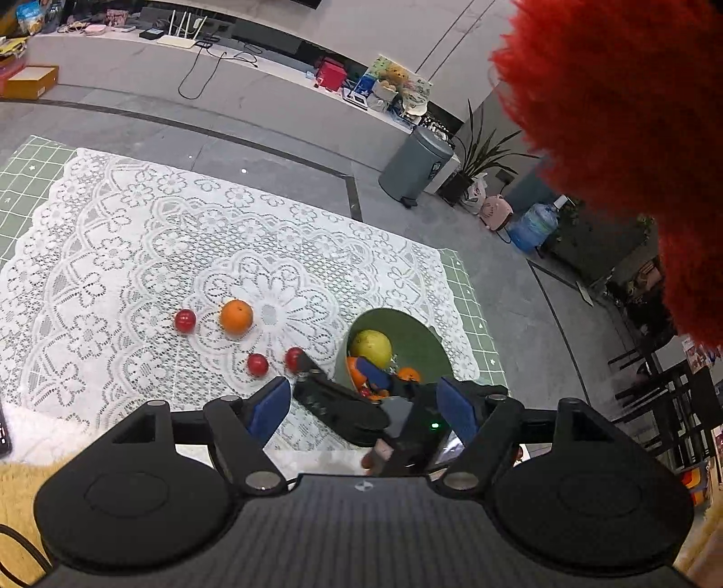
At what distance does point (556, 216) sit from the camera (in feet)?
7.692

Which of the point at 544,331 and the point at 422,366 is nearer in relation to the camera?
the point at 422,366

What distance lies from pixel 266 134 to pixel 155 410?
1.820 m

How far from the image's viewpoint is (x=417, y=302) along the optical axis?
2.353 feet

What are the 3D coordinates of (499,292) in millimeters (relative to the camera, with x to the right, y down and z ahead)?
(819, -58, 1918)

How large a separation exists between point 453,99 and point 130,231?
2.061 meters

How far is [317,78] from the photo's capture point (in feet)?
5.064

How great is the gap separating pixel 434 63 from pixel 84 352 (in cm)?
212.2

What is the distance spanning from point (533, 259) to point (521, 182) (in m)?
0.660

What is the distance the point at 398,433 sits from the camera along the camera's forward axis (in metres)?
0.236

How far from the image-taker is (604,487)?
47mm

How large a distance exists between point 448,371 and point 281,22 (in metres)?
1.867

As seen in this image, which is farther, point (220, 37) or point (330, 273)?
point (220, 37)

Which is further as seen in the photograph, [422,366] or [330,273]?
[330,273]

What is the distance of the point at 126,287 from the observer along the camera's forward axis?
15.50 inches

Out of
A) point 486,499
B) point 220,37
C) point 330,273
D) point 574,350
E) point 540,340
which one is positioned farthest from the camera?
point 574,350

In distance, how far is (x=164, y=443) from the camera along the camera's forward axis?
0.069 m

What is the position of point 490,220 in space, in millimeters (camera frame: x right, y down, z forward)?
(952, -605, 2348)

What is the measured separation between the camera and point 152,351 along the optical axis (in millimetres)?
376

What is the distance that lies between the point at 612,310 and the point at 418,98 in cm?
375.8

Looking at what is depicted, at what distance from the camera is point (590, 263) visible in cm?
293.2

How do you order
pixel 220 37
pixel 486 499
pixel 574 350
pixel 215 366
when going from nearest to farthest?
1. pixel 486 499
2. pixel 215 366
3. pixel 220 37
4. pixel 574 350

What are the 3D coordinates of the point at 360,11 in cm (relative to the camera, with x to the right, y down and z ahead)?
(-1.4, -155.5, 130.5)
